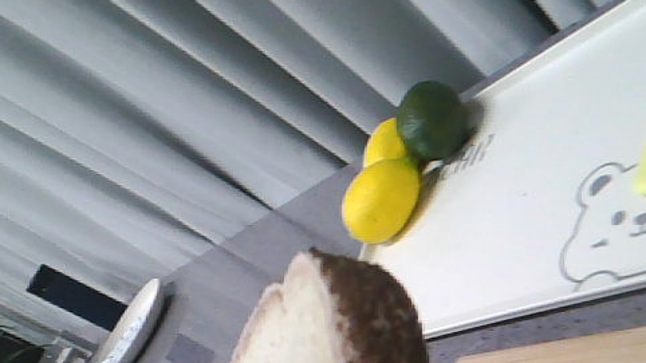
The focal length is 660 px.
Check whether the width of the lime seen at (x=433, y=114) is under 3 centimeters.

No.

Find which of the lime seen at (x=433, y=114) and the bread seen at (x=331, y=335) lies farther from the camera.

The lime.

